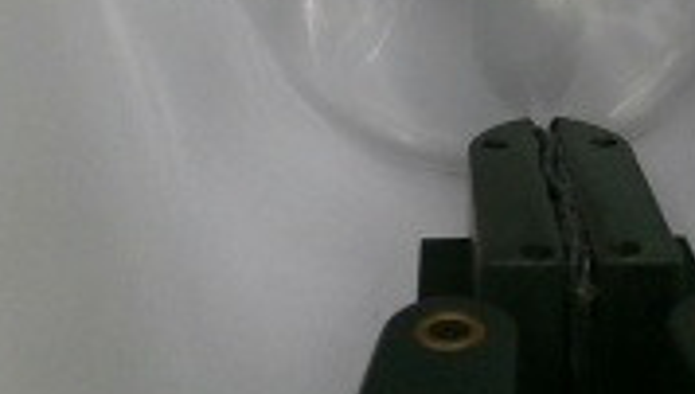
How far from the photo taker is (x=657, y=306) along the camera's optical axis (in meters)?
0.070

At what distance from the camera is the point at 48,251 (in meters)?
0.137

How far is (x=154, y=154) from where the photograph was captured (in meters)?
0.138

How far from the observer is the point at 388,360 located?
0.066m

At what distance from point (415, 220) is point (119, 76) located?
0.055 metres

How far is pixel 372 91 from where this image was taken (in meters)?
0.133

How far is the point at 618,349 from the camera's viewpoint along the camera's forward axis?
71mm

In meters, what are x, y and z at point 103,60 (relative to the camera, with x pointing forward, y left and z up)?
(0.145, 0.039, 0.023)

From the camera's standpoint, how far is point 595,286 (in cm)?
7.2

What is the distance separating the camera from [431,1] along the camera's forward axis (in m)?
0.133

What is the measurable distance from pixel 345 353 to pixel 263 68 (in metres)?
0.048

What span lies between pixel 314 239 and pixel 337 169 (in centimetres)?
1.1

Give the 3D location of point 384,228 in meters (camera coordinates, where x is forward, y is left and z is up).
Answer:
(0.128, -0.006, -0.004)

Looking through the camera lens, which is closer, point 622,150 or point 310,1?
point 622,150

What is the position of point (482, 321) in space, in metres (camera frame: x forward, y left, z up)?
(0.069, -0.011, -0.010)

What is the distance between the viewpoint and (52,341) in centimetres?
13.3

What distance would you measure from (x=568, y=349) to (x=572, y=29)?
0.223ft

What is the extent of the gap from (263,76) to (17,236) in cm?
4.4
